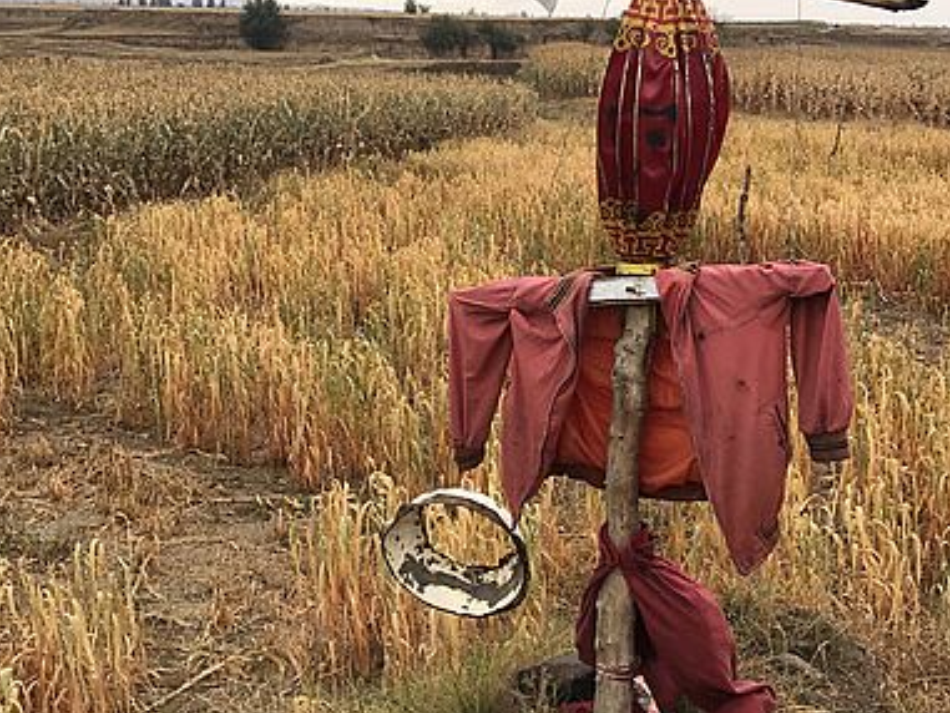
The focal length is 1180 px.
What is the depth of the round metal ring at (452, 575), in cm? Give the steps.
Edges: (381, 553), (529, 553)
Real size ≈ 33.9 cm
Apparent size = 529 - 381 = 148 px
Depth = focal length × real size / apparent size = 1180 × 33.9 / 148 = 270.3 cm
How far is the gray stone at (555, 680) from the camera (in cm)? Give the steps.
Edges: (514, 686), (595, 673)
Real size ≈ 21.7 cm
Apparent size = √((595 - 514)² + (686 - 673)²) = 82 px
Depth = focal length × real size / apparent size = 1180 × 21.7 / 82 = 312.3 cm
